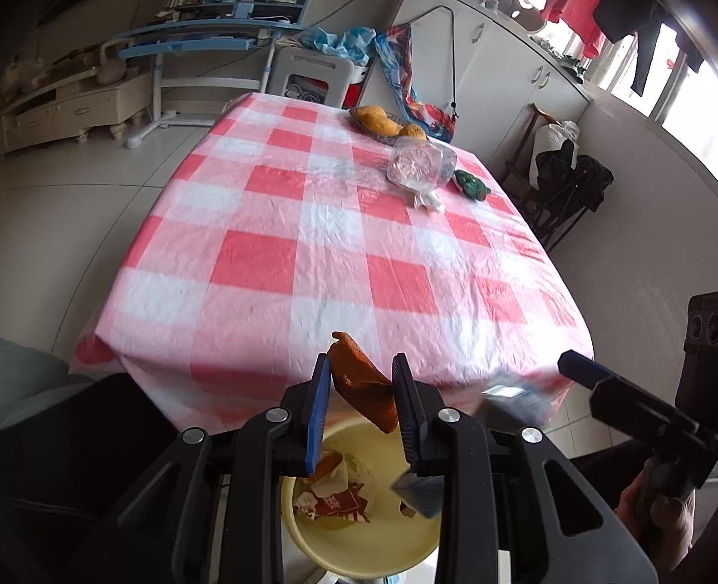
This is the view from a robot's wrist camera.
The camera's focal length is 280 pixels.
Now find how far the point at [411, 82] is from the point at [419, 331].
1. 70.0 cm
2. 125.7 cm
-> 2
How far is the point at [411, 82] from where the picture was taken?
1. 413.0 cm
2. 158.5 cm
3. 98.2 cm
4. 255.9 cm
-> 3
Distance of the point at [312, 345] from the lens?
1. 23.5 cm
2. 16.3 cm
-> 2
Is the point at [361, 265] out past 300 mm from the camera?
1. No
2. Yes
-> 1
